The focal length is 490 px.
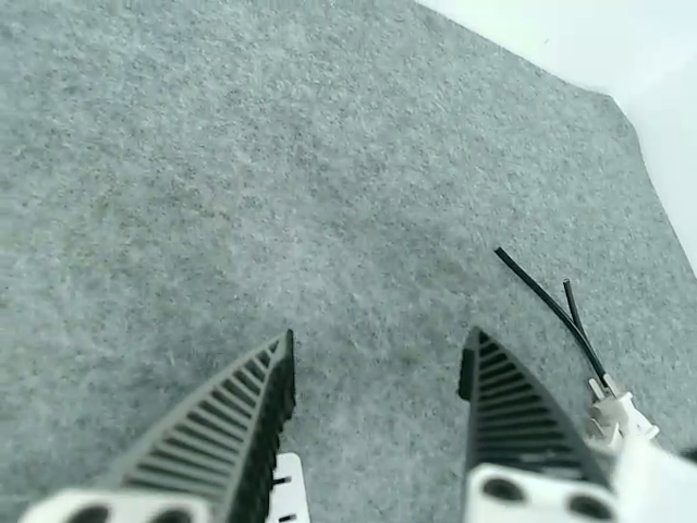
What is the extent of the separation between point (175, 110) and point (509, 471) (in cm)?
17.1

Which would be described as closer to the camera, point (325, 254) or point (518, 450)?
point (518, 450)

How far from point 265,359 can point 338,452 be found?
9.5cm

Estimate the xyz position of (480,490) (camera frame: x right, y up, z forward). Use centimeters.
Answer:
(2.1, -3.4, 7.4)

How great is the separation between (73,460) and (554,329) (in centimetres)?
24.3

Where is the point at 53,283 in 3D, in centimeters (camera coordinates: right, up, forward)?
(-8.9, -0.8, 15.6)

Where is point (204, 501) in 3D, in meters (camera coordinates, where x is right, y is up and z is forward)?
(-0.020, -0.037, 0.075)

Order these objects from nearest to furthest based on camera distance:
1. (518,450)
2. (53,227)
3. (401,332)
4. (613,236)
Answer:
(518,450), (53,227), (401,332), (613,236)

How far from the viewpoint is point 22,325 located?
0.15 metres

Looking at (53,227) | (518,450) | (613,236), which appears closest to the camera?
(518,450)

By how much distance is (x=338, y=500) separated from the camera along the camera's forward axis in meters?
0.19

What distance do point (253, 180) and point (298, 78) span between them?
2.28 inches

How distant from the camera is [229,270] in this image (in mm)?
188

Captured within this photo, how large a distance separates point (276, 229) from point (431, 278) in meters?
0.08

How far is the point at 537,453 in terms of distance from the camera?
0.271 feet

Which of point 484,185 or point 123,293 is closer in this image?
point 123,293

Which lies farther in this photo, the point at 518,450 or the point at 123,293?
the point at 123,293

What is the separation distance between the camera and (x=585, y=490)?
73 millimetres

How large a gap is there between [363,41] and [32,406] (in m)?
0.22

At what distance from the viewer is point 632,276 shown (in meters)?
0.34

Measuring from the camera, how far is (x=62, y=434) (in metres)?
0.15

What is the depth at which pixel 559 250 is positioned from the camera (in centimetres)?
30.1

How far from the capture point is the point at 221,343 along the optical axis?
0.589 feet
